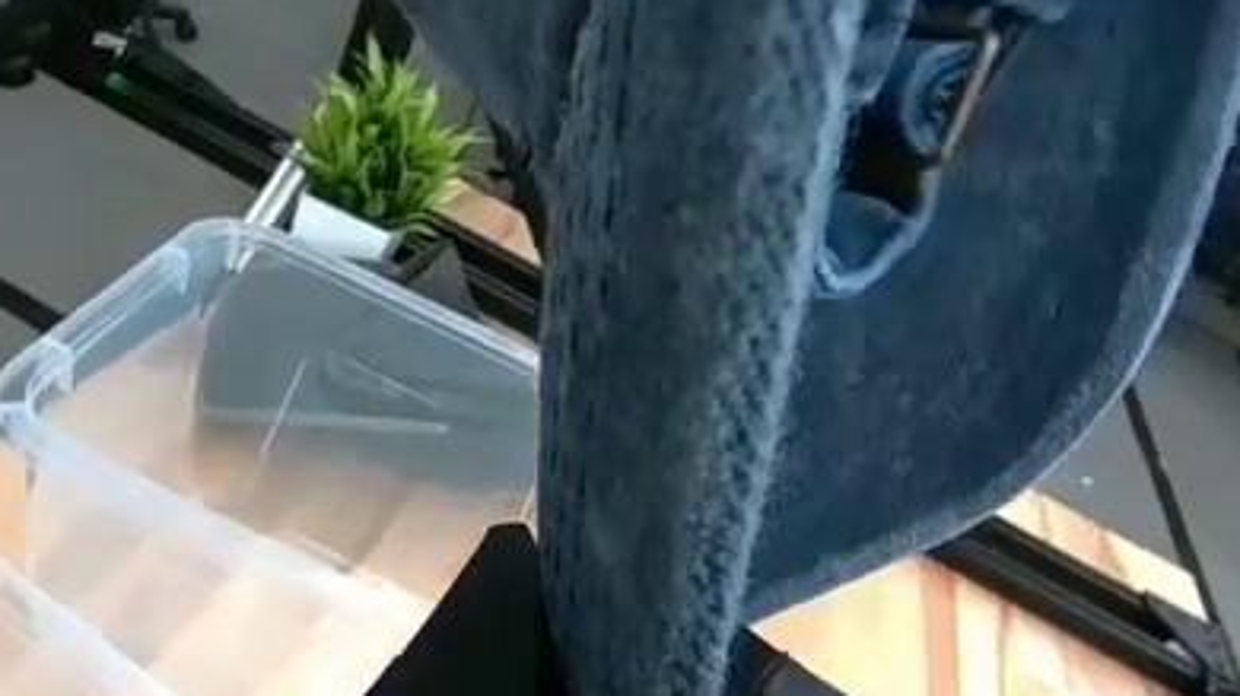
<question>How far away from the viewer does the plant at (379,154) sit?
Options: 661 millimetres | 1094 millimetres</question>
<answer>661 millimetres</answer>
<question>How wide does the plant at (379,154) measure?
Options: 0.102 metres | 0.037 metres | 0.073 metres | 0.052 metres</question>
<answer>0.102 metres</answer>
